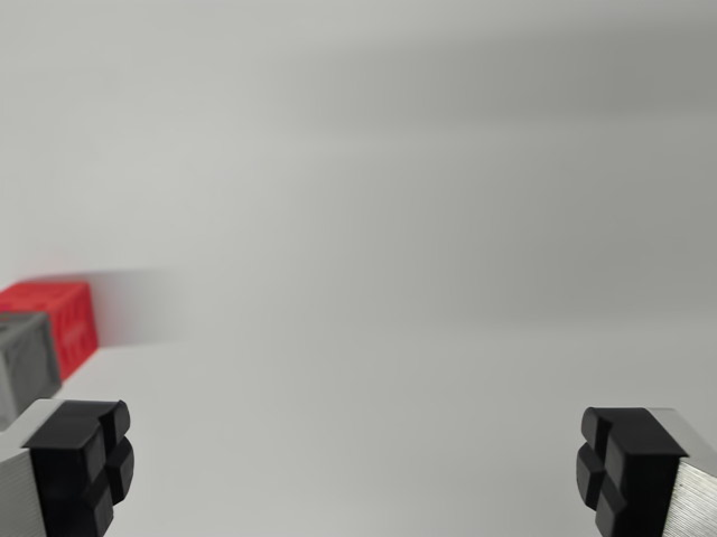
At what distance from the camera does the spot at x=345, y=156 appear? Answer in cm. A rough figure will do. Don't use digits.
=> thirty-nine centimetres
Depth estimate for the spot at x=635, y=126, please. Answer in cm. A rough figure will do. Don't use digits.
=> thirty-eight centimetres
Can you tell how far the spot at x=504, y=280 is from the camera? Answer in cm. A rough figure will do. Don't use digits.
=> forty-one centimetres
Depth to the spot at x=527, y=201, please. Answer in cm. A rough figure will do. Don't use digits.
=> thirty-nine centimetres
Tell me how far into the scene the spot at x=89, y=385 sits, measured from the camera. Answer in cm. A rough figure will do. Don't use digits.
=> forty-four centimetres
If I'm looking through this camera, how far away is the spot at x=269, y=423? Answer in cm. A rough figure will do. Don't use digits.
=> forty-five centimetres
